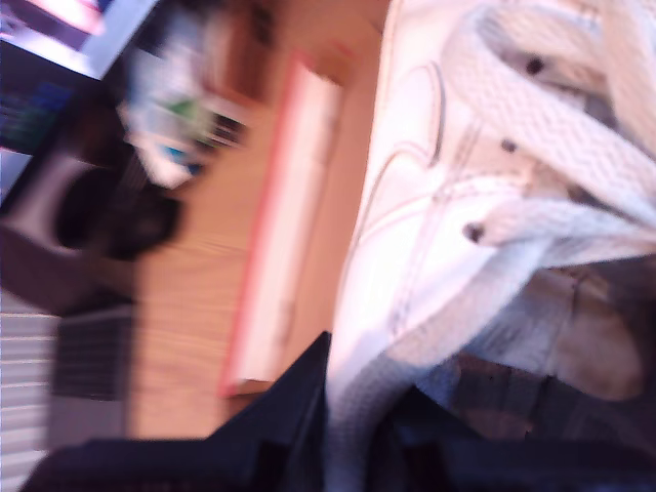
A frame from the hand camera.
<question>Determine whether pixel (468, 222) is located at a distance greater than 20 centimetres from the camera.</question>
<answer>nope</answer>
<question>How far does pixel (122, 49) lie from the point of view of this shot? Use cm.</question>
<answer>I'd say 55.6 centimetres.</answer>
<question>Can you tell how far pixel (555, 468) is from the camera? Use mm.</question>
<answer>53 millimetres, roughly.</answer>
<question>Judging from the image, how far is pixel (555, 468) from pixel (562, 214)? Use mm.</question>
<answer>About 36 millimetres apart.</answer>
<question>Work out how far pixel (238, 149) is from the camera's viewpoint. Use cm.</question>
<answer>58.9 centimetres, roughly.</answer>
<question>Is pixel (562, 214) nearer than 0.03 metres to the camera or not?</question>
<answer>nope</answer>
